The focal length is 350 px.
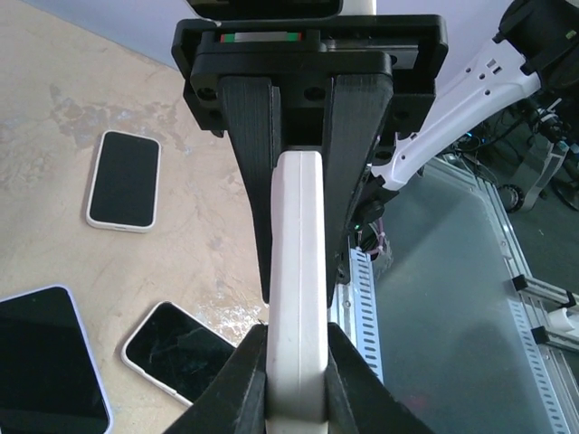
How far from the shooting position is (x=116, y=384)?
333 millimetres

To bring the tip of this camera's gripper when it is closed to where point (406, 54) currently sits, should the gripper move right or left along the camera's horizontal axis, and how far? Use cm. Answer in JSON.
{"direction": "right", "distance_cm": 4.1}

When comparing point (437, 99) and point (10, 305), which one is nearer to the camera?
point (10, 305)

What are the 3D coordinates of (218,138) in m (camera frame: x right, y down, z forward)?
(-0.118, -0.130, 0.577)

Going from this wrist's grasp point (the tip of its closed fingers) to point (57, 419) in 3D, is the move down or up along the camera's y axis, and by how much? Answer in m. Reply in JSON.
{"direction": "down", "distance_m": 0.136}

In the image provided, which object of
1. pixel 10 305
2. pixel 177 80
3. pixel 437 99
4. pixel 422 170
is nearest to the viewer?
pixel 10 305

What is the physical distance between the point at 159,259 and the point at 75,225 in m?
0.10

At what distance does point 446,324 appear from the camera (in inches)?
23.11

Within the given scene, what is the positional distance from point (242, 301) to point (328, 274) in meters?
0.34

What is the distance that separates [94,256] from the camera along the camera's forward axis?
38.8cm

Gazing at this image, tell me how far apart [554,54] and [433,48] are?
11.54 inches

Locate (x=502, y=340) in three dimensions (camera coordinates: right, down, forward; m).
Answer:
(0.381, 0.220, 0.630)

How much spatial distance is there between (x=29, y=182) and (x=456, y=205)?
79.7 centimetres

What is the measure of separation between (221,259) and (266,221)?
1.161 ft

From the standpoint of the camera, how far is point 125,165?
456 millimetres

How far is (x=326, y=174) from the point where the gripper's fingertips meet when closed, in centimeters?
5.4

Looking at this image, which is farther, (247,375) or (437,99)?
(437,99)

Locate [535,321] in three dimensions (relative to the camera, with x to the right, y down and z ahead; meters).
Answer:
(0.493, 0.209, 0.706)

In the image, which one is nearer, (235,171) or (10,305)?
(10,305)

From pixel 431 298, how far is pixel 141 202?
19.11 inches

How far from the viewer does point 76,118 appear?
1.549 feet

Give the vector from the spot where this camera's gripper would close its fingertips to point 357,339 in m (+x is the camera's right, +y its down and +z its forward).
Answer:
(0.092, 0.135, 0.395)

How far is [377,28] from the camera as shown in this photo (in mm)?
124

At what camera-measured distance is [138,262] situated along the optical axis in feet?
1.33

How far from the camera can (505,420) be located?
0.53 meters

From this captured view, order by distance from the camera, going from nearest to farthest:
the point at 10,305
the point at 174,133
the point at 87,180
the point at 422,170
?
the point at 10,305 → the point at 87,180 → the point at 174,133 → the point at 422,170

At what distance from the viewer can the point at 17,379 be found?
11.65 inches
